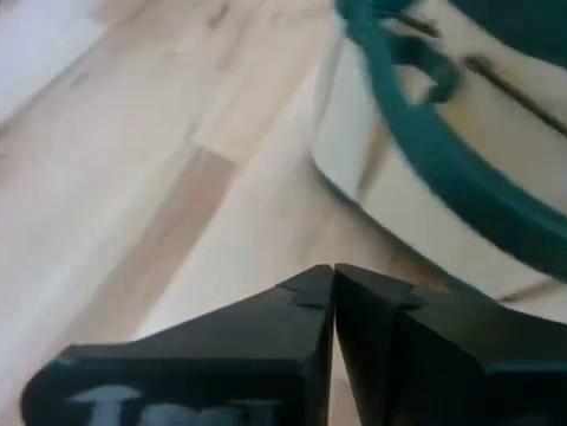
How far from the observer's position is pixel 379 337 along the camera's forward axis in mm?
68

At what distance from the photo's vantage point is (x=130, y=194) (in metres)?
0.210

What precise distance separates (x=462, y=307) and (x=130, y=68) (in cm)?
25.6

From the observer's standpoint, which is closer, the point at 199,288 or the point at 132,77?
the point at 199,288

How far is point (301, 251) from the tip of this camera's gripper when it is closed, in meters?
0.099

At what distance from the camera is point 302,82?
0.890 ft

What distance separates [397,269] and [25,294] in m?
0.184

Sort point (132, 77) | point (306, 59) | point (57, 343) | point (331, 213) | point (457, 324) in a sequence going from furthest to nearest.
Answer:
point (306, 59) > point (132, 77) > point (331, 213) > point (57, 343) > point (457, 324)

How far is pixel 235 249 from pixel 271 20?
0.195 m

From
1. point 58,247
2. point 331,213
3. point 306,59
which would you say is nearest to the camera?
point 58,247

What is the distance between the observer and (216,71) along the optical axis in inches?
10.37

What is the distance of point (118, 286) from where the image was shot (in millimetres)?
186

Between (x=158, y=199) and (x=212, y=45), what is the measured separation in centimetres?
13.1

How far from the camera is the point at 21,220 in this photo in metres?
0.194

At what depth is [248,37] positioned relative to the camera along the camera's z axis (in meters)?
0.286

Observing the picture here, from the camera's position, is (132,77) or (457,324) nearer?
(457,324)

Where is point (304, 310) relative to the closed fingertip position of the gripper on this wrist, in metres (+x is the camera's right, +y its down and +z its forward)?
(-0.011, -0.004, -0.047)

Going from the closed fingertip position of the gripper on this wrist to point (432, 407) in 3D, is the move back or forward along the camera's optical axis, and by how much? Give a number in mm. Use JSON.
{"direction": "back", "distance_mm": 64}

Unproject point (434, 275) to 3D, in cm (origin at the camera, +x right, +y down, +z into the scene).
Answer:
(8.4, 3.5, 21.0)

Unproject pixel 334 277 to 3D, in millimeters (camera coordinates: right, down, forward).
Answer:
(13, 16, 95)

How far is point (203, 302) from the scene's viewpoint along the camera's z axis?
0.188m

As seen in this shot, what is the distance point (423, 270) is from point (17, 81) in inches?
10.41

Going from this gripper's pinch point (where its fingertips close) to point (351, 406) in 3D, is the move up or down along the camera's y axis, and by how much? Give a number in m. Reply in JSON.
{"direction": "down", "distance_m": 0.069}

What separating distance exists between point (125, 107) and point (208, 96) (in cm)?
5.1

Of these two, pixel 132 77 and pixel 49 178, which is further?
pixel 132 77

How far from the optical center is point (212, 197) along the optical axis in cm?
21.6

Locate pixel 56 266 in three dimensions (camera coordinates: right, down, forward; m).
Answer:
(-0.109, 0.026, 0.186)
